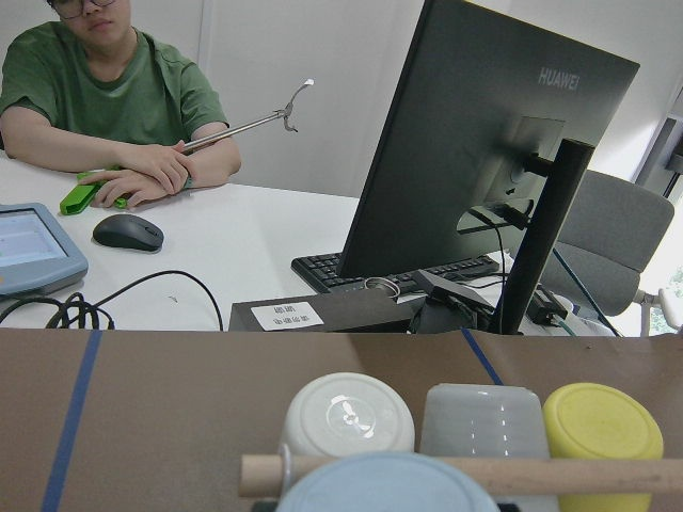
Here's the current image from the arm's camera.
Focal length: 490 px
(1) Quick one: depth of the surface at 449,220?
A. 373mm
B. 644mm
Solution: B
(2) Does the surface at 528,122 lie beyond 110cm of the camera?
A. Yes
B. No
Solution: B
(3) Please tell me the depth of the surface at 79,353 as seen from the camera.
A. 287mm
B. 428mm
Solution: B
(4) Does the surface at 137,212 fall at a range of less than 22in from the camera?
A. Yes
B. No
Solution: B
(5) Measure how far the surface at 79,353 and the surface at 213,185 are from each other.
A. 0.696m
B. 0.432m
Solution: A
